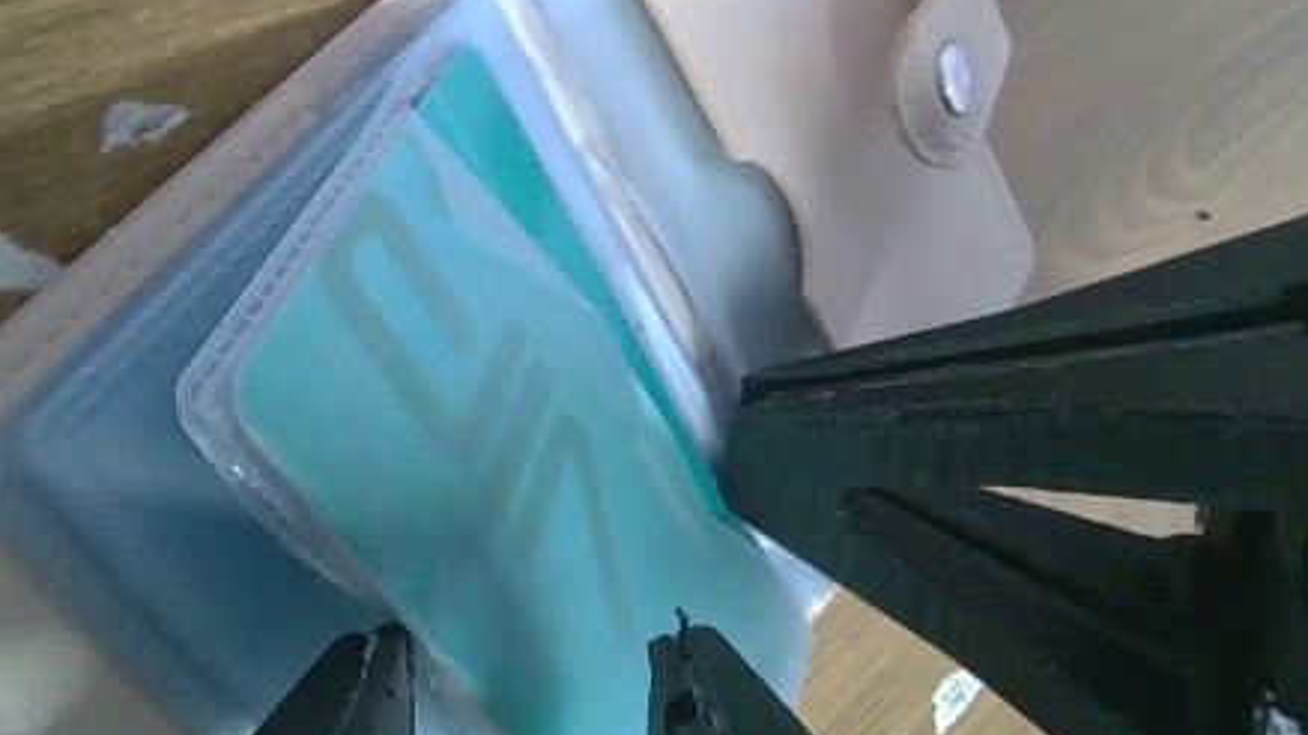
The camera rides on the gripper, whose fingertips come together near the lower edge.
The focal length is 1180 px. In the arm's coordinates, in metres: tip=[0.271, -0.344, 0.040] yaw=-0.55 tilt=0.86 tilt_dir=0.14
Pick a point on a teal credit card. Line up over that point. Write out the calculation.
Teal credit card: pixel (449, 389)
Going straight down, the gripper lands at: (474, 686)
Gap right in the image: about 0.000 m
Gap up in the image: about 0.026 m
Image right, in the arm's axes = (cos(yaw), sin(yaw)) = (cos(-0.55), sin(-0.55)) = (0.853, -0.523)
Image up, in the arm's axes = (-sin(yaw), cos(yaw)) = (0.523, 0.853)
Move = gap right * image right + gap up * image up = 0.000 * (0.853, -0.523) + 0.026 * (0.523, 0.853) = (0.014, 0.022) m
New position = tip + move = (0.271, -0.344) + (0.014, 0.022) = (0.285, -0.322) m
Length of the move = sqrt(0.014^2 + 0.022^2) = 0.026 m
Lined up to begin with (within 0.02 m)? 0.026 >= 0.02, so no
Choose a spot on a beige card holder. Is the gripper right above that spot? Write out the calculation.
Beige card holder: pixel (834, 31)
Going straight down, the gripper lands at: (474, 686)
Gap right in the image: about 0.073 m
Gap up in the image: about 0.072 m
Image right, in the arm's axes = (cos(yaw), sin(yaw)) = (cos(-0.55), sin(-0.55)) = (0.853, -0.523)
Image up, in the arm's axes = (-sin(yaw), cos(yaw)) = (0.523, 0.853)
Move = gap right * image right + gap up * image up = 0.073 * (0.853, -0.523) + 0.072 * (0.523, 0.853) = (0.100, 0.023) m
New position = tip + move = (0.271, -0.344) + (0.100, 0.023) = (0.371, -0.321) m
Length of the move = sqrt(0.100^2 + 0.023^2) = 0.103 m
Lined up (within 0.02 m)? 0.103 >= 0.02, so no
